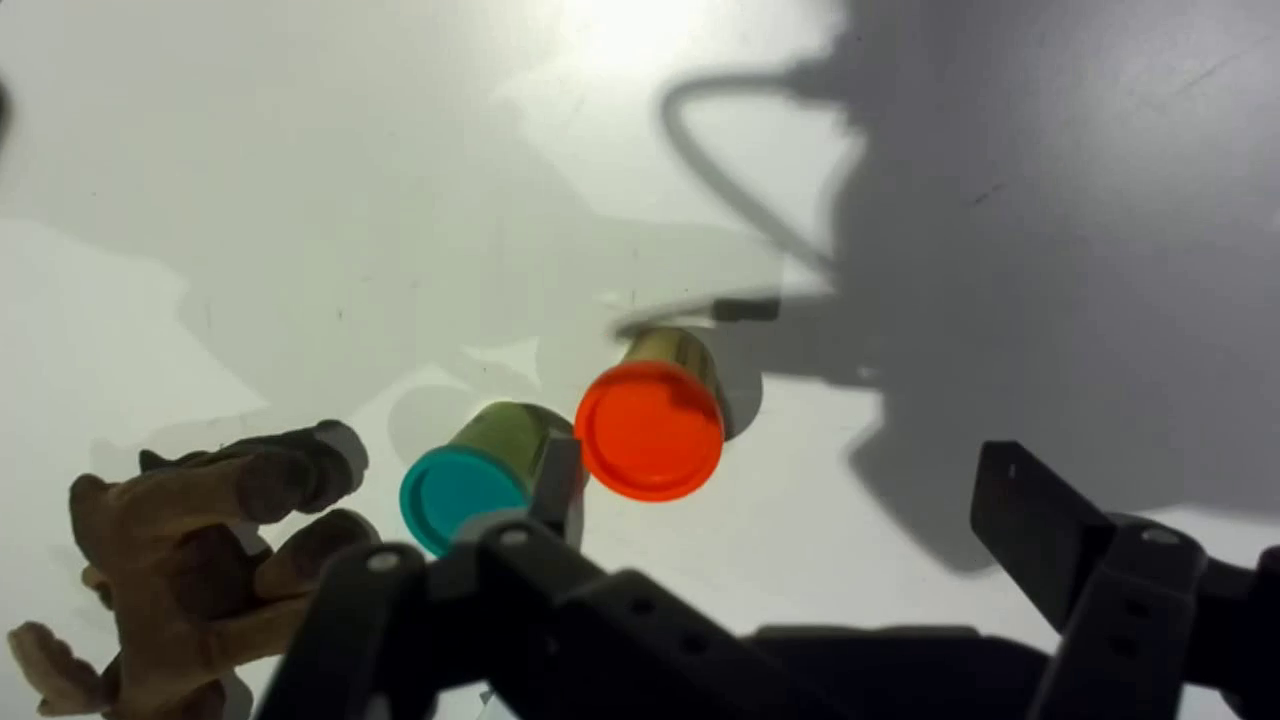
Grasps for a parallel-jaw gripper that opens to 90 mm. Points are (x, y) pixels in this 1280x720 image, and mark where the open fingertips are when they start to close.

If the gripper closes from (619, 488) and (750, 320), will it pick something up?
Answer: Yes

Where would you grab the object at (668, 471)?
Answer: [[569, 367], [754, 427]]

